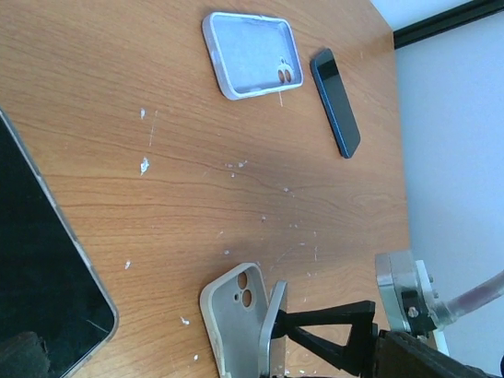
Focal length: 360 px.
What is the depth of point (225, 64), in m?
0.316
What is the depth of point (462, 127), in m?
0.726
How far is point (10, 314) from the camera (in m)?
0.178
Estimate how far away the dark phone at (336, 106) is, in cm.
50.5
